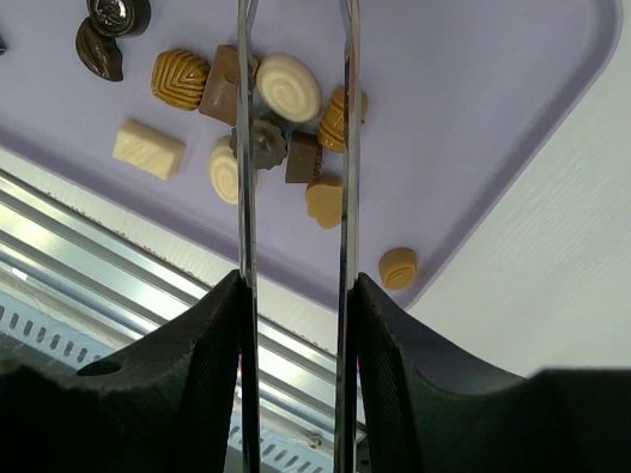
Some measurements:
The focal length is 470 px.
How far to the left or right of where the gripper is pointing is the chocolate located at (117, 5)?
Left 8.9 cm
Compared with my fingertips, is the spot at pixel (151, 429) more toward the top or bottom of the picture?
Bottom
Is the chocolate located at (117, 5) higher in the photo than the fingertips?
Yes
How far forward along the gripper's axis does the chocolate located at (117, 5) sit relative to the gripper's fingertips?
About 14.1 cm
